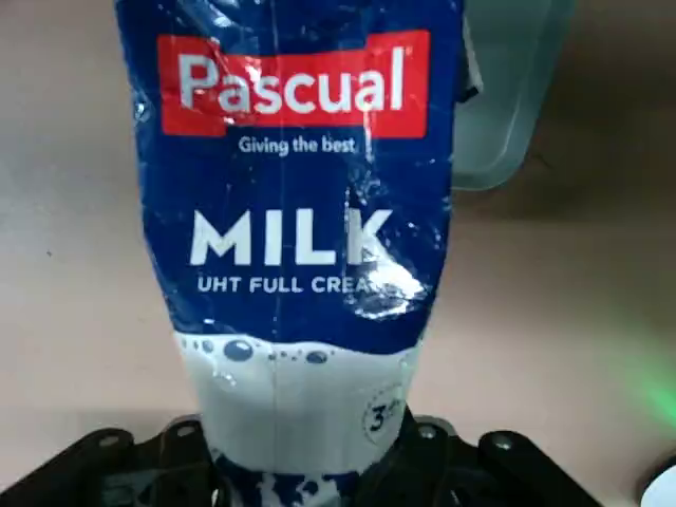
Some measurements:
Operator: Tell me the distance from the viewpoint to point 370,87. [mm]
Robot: I'd say 70 mm.
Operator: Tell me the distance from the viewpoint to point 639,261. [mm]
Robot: I'd say 368 mm.
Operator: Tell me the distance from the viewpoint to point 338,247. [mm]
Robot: I'd say 76 mm.
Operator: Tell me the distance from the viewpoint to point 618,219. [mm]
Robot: I'd say 348 mm.
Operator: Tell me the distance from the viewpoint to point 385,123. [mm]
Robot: I'd say 71 mm.
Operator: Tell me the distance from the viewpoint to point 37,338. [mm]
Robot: I'd say 354 mm.
